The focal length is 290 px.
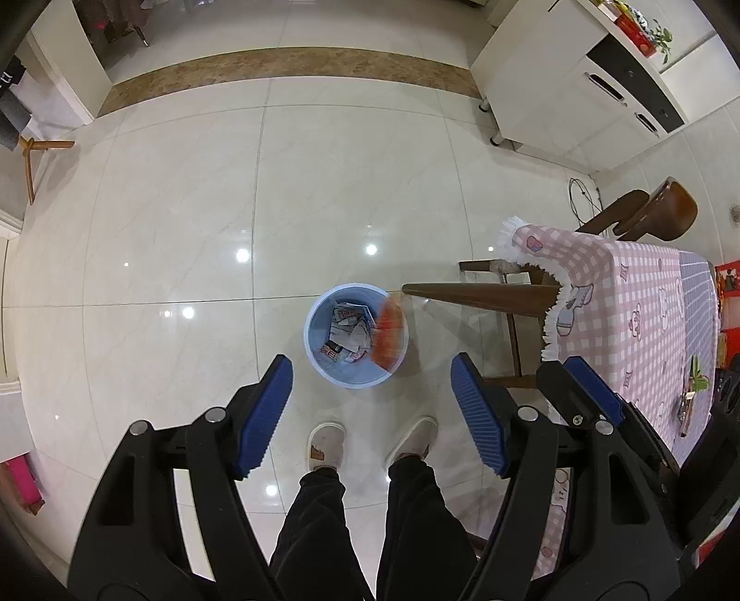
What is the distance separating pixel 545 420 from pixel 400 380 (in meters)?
0.882

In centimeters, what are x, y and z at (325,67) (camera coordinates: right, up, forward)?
(-22.3, 102.6, 104.1)

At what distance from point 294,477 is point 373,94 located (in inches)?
61.06

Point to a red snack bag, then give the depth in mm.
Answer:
(387, 334), 717 mm

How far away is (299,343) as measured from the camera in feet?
2.802

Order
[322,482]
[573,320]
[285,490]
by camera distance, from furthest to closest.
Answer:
[285,490]
[322,482]
[573,320]

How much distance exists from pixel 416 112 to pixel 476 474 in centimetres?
156.6

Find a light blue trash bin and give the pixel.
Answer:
[324, 364]

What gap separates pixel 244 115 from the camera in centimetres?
92.1

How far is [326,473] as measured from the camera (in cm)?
69.8

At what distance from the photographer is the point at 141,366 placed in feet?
2.336

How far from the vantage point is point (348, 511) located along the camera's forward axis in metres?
0.791

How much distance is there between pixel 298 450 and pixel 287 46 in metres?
1.786

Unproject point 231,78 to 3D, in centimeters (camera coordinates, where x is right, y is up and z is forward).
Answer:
(-64.8, 94.7, 93.2)

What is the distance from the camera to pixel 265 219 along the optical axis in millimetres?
886

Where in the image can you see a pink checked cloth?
[638,296]

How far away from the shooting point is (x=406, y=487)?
1.976 feet

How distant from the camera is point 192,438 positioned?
2.46 inches

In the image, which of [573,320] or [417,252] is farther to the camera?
[417,252]

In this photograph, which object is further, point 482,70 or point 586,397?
point 482,70
